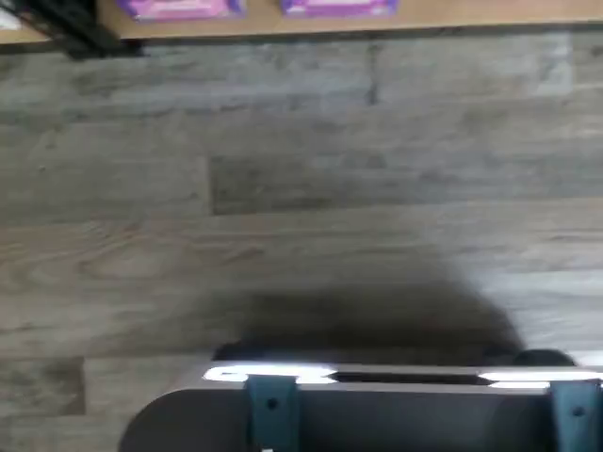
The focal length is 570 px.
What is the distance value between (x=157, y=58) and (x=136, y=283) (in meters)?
0.317

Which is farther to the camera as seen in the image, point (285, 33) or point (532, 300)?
point (532, 300)

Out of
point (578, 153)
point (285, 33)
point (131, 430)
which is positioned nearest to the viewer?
point (131, 430)

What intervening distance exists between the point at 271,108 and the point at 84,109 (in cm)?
26.4

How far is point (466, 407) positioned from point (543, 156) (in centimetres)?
44.4

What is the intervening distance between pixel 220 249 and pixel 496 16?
47.0cm

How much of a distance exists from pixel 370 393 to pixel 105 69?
59.7 cm

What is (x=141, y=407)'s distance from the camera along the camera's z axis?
0.811 metres

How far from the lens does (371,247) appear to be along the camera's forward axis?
31.04 inches

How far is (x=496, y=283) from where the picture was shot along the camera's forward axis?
782 mm

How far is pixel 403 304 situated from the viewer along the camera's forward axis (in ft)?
2.585

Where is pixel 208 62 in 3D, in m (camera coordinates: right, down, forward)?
(-0.141, -0.242, 0.794)

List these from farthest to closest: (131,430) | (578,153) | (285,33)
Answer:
(578,153), (285,33), (131,430)

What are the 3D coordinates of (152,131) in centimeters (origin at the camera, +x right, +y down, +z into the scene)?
(-22.1, -14.7, 80.0)

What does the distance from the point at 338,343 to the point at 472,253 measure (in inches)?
8.76

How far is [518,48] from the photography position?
0.776 metres

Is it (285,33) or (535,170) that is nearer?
(285,33)

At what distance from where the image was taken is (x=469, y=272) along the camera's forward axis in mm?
783

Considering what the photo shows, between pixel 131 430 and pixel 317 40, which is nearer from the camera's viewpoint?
pixel 131 430

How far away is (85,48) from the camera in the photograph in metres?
0.764

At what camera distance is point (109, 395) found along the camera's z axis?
2.669ft

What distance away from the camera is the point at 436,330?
0.787 m

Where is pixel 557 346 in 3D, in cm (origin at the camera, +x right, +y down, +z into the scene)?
(33.8, 15.0, 78.1)
